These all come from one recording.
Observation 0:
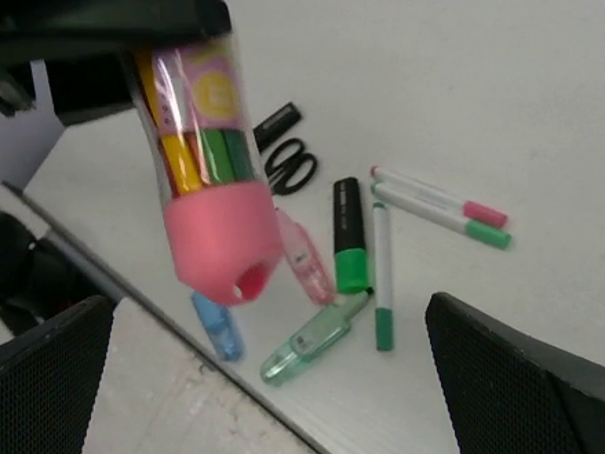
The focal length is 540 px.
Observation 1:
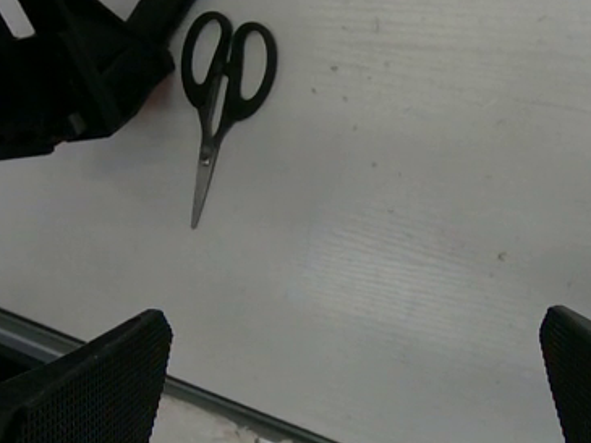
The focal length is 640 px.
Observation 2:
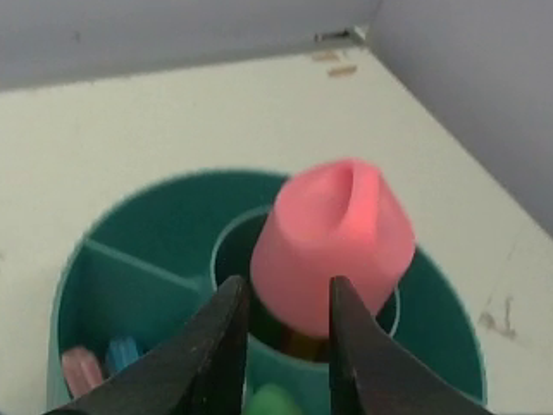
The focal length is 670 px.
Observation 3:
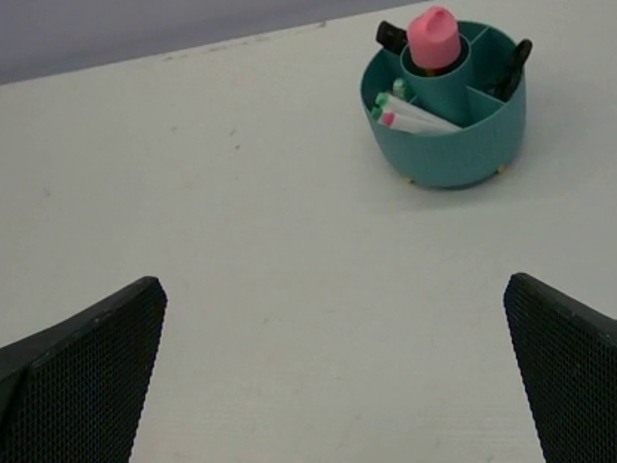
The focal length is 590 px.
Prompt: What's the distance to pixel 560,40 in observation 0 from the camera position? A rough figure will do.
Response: Around 447 mm

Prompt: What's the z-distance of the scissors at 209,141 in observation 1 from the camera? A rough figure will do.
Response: Around 356 mm

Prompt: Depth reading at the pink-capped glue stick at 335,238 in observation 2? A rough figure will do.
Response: Around 174 mm

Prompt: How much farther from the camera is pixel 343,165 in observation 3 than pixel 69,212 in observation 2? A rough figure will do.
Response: 264 mm

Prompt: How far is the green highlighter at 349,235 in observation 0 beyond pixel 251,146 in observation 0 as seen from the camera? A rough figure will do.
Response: Around 243 mm

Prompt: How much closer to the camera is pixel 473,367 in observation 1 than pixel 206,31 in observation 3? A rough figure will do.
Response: 564 mm

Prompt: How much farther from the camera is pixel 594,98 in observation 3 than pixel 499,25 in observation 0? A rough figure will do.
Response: 83 mm

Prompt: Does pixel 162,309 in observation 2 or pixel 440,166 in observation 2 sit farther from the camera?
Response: Pixel 440,166 in observation 2

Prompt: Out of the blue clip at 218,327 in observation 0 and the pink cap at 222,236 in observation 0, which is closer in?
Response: The pink cap

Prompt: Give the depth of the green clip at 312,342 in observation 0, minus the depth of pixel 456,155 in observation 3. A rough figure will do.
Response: -74 mm

